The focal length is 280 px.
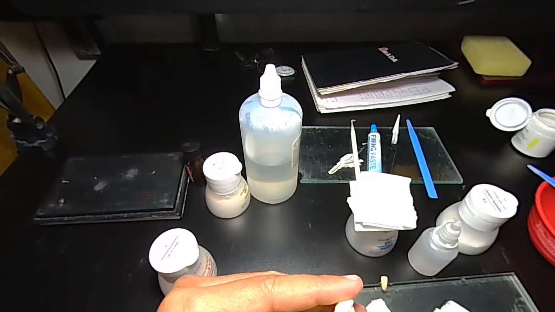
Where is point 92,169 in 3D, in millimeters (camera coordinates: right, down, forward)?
(-219, 16, 328)

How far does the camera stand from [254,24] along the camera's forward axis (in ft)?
1.93

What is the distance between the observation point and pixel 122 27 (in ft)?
1.82

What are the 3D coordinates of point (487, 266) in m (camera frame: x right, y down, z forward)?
(0.208, 0.109, 0.275)

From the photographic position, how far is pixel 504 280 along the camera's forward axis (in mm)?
260

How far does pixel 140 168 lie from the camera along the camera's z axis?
0.33 m

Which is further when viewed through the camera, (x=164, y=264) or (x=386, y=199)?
(x=386, y=199)

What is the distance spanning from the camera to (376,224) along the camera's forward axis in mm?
234

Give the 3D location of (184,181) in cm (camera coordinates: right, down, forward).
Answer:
(-11.1, 3.0, 33.0)

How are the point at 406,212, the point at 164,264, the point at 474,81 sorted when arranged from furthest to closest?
the point at 474,81 > the point at 406,212 > the point at 164,264

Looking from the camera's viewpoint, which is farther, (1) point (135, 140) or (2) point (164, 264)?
(1) point (135, 140)

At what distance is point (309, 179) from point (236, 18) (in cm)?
40.8

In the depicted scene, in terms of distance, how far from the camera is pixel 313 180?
1.128 feet

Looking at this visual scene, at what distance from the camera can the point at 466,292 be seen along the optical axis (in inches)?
9.94

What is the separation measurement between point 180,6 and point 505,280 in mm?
638

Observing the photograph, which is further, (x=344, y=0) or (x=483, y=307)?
(x=344, y=0)

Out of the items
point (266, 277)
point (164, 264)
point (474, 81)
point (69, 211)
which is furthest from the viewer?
point (474, 81)

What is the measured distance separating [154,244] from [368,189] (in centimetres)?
19.2

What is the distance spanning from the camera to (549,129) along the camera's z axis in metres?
0.34

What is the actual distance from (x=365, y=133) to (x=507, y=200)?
17.8cm

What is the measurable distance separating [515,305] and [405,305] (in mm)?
98

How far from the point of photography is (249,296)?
13.0cm

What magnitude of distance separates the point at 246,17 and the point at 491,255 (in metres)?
0.56
